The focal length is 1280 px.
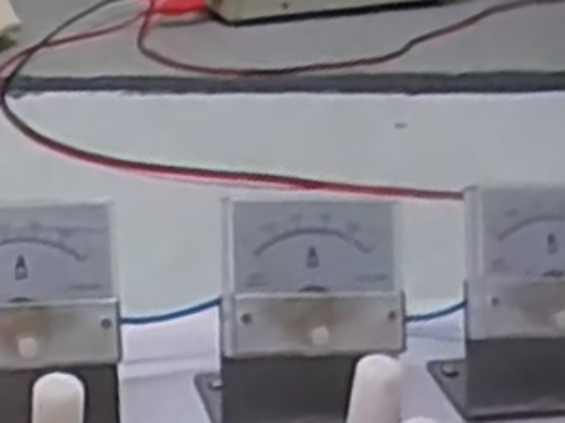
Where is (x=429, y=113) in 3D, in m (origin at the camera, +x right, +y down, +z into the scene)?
(0.103, -0.069, 0.934)

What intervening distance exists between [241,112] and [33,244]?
523mm

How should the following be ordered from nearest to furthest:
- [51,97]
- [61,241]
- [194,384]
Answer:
1. [61,241]
2. [194,384]
3. [51,97]

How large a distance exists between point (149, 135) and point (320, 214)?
0.476 m

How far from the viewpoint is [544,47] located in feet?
3.718

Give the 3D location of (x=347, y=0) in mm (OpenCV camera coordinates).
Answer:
(56, -187, 1163)

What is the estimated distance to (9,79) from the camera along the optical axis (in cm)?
91.3

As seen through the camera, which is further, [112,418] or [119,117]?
[119,117]

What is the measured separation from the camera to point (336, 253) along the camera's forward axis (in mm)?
460

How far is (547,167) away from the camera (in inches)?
36.97

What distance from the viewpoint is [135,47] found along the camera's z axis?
3.287 feet

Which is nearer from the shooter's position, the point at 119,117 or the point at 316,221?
the point at 316,221

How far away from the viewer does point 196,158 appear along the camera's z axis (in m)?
0.921

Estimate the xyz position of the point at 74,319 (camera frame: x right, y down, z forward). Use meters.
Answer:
(-0.069, 0.036, 0.425)

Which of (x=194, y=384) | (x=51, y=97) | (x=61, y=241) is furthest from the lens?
(x=51, y=97)

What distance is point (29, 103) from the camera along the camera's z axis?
0.896 m

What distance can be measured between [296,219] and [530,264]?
0.298ft

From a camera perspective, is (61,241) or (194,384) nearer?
(61,241)

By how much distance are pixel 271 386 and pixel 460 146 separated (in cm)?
51.0

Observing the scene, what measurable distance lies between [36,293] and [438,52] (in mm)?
757

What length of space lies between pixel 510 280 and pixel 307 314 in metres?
0.078

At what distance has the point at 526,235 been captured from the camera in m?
0.484

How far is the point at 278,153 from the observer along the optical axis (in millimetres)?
933
